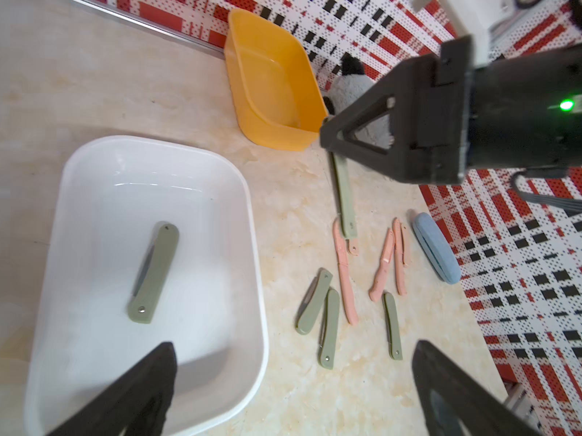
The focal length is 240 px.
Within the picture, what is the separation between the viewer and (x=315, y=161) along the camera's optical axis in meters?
0.48

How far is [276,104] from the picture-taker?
480 mm

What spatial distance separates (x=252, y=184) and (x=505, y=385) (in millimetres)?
722

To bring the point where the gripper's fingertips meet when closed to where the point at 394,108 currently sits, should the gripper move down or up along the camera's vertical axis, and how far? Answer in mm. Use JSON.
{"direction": "up", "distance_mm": 111}

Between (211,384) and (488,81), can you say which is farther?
(211,384)

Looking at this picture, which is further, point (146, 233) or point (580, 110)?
point (146, 233)

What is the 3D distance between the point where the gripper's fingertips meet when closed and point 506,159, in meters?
0.15

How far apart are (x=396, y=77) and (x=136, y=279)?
0.28m

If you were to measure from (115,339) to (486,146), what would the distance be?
31.9 cm

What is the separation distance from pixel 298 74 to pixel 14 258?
1.624 feet

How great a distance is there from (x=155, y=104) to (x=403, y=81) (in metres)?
0.34

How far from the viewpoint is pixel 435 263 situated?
54.5 cm

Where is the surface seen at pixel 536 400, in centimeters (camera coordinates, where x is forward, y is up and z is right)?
(55.1, -38.6, 55.2)

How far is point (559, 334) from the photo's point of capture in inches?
20.40

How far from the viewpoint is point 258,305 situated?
9.72 inches

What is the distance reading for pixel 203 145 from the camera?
0.36 metres

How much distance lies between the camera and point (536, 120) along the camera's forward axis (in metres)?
0.12

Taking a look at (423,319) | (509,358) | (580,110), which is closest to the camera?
(580,110)

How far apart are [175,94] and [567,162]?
1.389 ft

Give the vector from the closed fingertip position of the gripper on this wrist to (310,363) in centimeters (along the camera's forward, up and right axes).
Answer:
(22.4, -12.7, 2.4)

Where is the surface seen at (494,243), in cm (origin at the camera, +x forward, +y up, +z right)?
(60.8, -5.9, 50.6)

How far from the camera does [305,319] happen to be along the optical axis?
334 mm

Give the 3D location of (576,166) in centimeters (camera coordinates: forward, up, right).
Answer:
(12.0, 2.4, 14.2)

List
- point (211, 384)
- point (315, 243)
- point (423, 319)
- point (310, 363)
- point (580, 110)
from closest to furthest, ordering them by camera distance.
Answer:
1. point (580, 110)
2. point (211, 384)
3. point (310, 363)
4. point (315, 243)
5. point (423, 319)

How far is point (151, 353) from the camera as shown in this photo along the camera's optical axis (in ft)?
0.28

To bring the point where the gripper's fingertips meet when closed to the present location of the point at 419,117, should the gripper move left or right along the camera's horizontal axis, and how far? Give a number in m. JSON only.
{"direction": "right", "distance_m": 0.069}

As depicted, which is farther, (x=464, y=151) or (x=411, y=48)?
(x=411, y=48)
